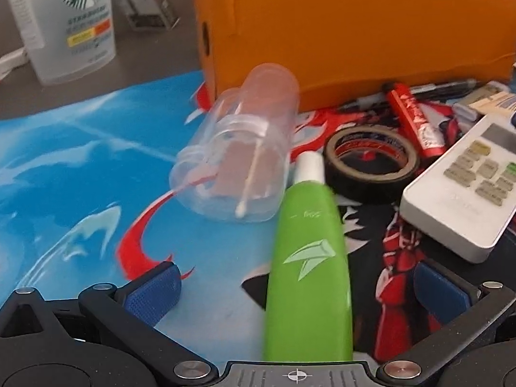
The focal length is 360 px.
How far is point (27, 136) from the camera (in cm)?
25.1
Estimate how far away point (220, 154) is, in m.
0.165
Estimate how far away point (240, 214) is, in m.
0.177
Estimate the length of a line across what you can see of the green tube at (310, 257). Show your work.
Physical size ≈ 2.9 cm
Endpoints: (272, 257), (346, 257)
Size in pixels = 346 - 272 = 74 px
